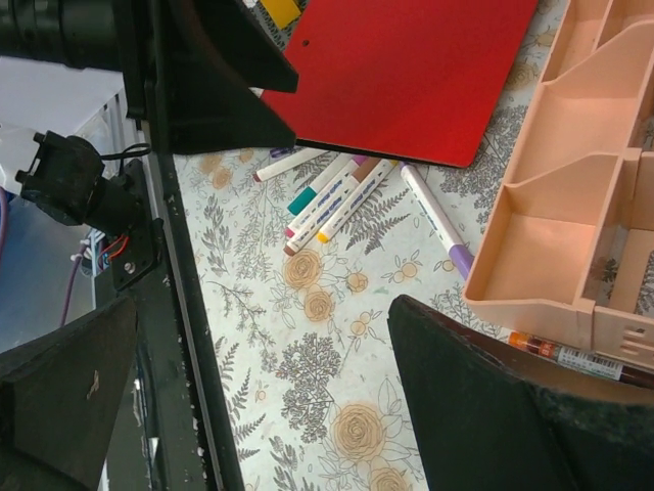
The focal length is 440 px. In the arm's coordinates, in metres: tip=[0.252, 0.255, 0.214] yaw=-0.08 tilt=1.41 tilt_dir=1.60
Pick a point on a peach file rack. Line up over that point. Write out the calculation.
Peach file rack: at (593, 176)
Going straight down, the gripper lands at: (436, 398)
Error right in the picture ≈ 0.120 m
Error up in the picture ≈ 0.094 m
Picture right, in the arm's axes = (cos(yaw), sin(yaw)) = (cos(-0.08), sin(-0.08)) = (0.997, -0.080)
Picture up, in the arm's axes = (-sin(yaw), cos(yaw)) = (0.080, 0.997)
Move = error right × picture right + error up × picture up = 0.120 × (0.997, -0.080) + 0.094 × (0.080, 0.997) = (0.127, 0.084) m
New position = tip + move = (0.252, 0.255) + (0.127, 0.084) = (0.379, 0.339) m
Length of the move = √(0.127² + 0.084²) = 0.152 m
Lined up already (within 0.02 m)? 0.152 ≥ 0.02, so no
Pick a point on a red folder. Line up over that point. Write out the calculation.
Red folder: at (403, 61)
Going straight down, the gripper lands at: (436, 398)
Error right in the picture ≈ 0.031 m, ignoring height (the point only appears left of the landing spot because of the viewpoint)
Error up in the picture ≈ 0.286 m
Picture right, in the arm's axes = (cos(yaw), sin(yaw)) = (cos(-0.08), sin(-0.08)) = (0.997, -0.080)
Picture up, in the arm's axes = (-sin(yaw), cos(yaw)) = (0.080, 0.997)
Move = error right × picture right + error up × picture up = 0.031 × (0.997, -0.080) + 0.286 × (0.080, 0.997) = (0.054, 0.283) m
New position = tip + move = (0.252, 0.255) + (0.054, 0.283) = (0.306, 0.538) m
Length of the move = √(0.054² + 0.283²) = 0.288 m
Lined up already (within 0.02 m)? 0.288 ≥ 0.02, so no
